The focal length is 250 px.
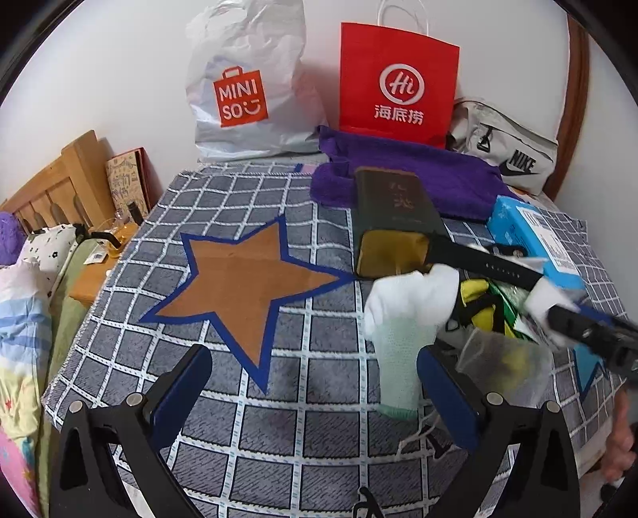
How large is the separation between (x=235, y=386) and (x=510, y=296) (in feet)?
0.77

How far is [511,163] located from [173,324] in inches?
26.06

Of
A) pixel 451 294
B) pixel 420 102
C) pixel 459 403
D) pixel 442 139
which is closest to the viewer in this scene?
pixel 459 403

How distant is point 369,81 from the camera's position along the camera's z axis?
331 mm

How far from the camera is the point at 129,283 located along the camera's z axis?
8.13 inches

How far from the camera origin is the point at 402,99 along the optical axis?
0.35 meters

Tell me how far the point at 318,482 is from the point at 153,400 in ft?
0.39

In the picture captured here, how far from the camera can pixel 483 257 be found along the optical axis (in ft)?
0.56

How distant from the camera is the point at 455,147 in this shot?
43.4 centimetres

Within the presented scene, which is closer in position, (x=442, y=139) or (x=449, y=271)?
(x=449, y=271)

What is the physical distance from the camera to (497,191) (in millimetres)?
338

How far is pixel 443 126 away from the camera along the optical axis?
1.233 feet

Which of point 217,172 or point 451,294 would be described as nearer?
point 451,294

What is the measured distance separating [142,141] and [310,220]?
2.089 feet

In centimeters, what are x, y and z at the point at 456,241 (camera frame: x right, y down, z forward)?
(17.7, -4.5, 26.8)

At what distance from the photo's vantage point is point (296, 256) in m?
0.24

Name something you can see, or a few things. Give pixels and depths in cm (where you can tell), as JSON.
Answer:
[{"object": "grey checked blanket", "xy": [255, 430], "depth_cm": 13.9}, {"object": "purple towel", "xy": [451, 179], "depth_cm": 37.6}, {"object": "orange star", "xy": [243, 279], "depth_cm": 22.4}, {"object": "wooden headboard", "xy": [60, 187]}, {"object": "bedside table", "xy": [94, 279]}, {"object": "grey waist bag", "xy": [507, 148], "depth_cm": 35.5}]

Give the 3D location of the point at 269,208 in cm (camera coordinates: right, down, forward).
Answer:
(-5.8, -8.8, 30.2)
